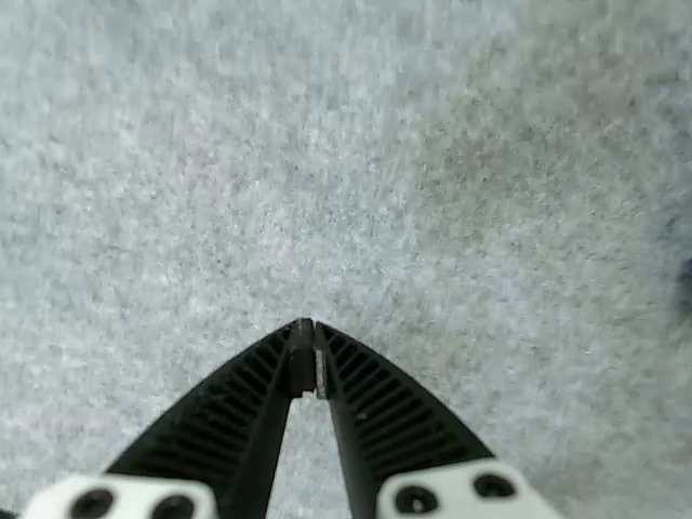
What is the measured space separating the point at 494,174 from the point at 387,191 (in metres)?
0.038

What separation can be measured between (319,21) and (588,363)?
6.79 inches

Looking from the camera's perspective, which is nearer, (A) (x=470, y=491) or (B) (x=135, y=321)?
(A) (x=470, y=491)

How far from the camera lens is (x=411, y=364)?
8.23 inches

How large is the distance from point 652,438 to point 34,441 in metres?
0.285

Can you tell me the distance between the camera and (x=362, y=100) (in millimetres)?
162

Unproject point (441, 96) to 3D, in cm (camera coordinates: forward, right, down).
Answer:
(16.2, 3.6, -5.2)

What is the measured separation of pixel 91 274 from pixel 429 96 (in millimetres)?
140

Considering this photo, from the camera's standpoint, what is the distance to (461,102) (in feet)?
0.534

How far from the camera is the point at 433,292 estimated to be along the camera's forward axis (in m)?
0.194

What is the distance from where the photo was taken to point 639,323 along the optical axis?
0.201m

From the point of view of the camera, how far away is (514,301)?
0.196 metres

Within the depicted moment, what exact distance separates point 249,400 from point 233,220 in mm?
92

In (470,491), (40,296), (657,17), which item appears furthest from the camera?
(40,296)

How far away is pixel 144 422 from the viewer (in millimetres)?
223

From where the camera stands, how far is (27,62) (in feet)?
0.513

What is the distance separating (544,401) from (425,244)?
9.5cm

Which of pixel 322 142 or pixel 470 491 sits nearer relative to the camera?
pixel 470 491

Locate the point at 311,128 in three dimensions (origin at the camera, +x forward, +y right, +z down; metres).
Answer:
(0.166, -0.007, -0.042)

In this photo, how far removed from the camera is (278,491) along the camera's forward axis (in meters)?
0.237

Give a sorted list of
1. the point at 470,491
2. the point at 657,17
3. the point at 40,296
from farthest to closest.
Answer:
the point at 40,296 → the point at 657,17 → the point at 470,491

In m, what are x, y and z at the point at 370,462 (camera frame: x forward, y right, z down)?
(0.083, 0.006, 0.035)

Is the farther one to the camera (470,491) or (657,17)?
(657,17)
